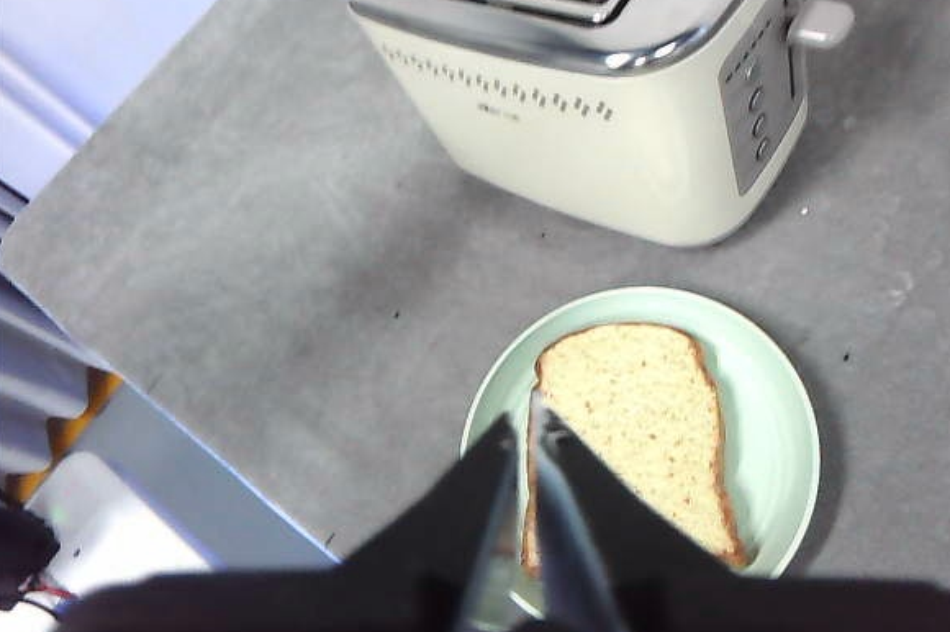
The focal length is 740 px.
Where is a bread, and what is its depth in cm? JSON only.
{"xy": [631, 383], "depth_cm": 43.1}
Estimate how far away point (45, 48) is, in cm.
129.0
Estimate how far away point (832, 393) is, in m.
0.412
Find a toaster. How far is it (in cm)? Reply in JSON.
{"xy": [616, 81], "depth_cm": 34.8}
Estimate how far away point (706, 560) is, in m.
0.083
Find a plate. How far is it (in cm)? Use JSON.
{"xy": [772, 460], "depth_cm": 40.1}
